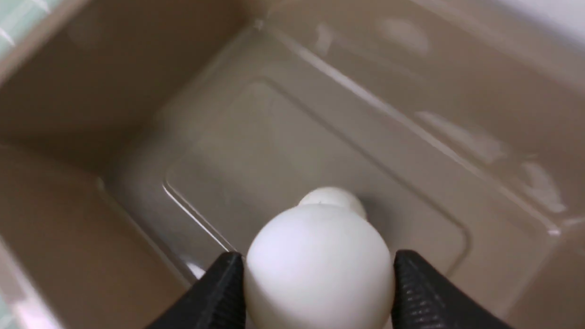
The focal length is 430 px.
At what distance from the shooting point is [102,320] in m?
0.186

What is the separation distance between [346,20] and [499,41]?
0.307 ft

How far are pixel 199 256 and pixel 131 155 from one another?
93 millimetres

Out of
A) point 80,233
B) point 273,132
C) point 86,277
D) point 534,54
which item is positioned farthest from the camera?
point 273,132

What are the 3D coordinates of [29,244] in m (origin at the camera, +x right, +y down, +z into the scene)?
(-0.121, 0.037, 0.202)

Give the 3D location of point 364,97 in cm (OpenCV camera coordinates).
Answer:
(4.9, -4.5, 28.8)

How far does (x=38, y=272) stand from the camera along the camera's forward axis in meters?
0.190

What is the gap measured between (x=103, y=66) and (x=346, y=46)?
153 millimetres

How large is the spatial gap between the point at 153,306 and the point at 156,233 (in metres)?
0.068

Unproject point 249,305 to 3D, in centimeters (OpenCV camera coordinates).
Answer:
(-1.0, 3.3, 10.1)

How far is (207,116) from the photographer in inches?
12.21

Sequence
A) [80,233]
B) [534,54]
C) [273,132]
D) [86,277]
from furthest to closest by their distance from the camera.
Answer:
[273,132] > [80,233] > [86,277] > [534,54]

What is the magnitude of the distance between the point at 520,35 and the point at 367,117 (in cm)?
11.3

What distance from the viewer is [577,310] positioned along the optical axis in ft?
0.618

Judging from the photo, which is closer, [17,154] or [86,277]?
[86,277]

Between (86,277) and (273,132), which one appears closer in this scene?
(86,277)

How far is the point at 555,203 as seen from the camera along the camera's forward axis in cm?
23.2

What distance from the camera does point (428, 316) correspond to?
0.088m

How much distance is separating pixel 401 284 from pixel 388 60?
174 millimetres

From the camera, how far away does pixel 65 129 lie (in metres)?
0.271

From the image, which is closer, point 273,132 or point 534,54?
point 534,54

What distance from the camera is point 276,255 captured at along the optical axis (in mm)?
100

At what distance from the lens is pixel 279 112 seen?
299 millimetres
